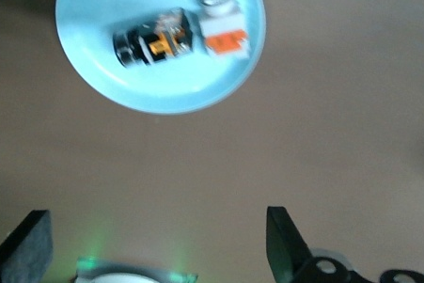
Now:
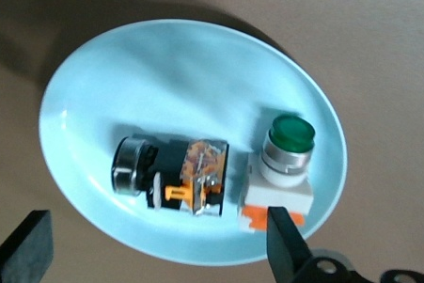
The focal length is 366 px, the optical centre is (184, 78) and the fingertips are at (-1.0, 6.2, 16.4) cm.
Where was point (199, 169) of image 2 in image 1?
[165, 25]
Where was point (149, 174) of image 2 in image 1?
[137, 43]
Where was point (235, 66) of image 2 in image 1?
out of view
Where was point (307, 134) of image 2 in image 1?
out of view
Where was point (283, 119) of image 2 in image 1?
out of view
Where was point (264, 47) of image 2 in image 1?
out of view
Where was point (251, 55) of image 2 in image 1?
out of view
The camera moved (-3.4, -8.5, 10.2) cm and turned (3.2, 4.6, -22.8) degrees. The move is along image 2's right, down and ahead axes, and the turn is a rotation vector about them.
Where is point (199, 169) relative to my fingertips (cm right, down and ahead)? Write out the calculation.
Same point in image 1: (165, 25)
Lens distortion: small
Corrected for the turn = (165, 25) rotated by (-3.2, -4.6, 22.8) degrees = (154, 36)
Shift in y = 36 - 169 = -133 px
Pixels from centre = 36 - 78 = -42 px
Depth = (focal length × move down - pixels from centre × move ahead) / shift = (366 × (-8.5) - (-42) × 10.2) / (-133) = (-3111 - (-428.4)) / (-133) = -2682.6 / (-133) = 20.2 cm
Right of the camera = (x - centre x) × depth / focal length = (199 - 184) × 20.2 / 366 = 0.8 cm
Down from the camera = (y - centre y) × depth / focal length = (169 - 78) × 20.2 / 366 = 5.0 cm
Offset = (right, down, depth) - fingertips = (0.8, 5.0, 20.2) - (-1.0, 6.2, 16.4) = (1.8, -1.2, 3.8) cm
Would closing now pinch that exact spot? no
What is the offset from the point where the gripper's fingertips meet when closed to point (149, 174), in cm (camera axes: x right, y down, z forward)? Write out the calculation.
Same point in image 1: (137, 43)
Lens distortion: small
Corrected for the turn = (137, 43) rotated by (-3.2, -4.6, 22.8) degrees = (121, 41)
Shift in y = 41 - 174 = -133 px
Pixels from centre = 41 - 78 = -37 px
Depth = (focal length × move down - pixels from centre × move ahead) / shift = (366 × (-8.5) - (-37) × 10.2) / (-133) = (-3111 - (-377.4)) / (-133) = -2733.6 / (-133) = 20.6 cm
Right of the camera = (x - centre x) × depth / focal length = (149 - 184) × 20.6 / 366 = -2.0 cm
Down from the camera = (y - centre y) × depth / focal length = (174 - 78) × 20.6 / 366 = 5.4 cm
Offset = (right, down, depth) - fingertips = (-2.0, 5.4, 20.6) - (-1.0, 6.2, 16.4) = (-1.0, -0.8, 4.2) cm
Would closing now pinch that exact spot? no
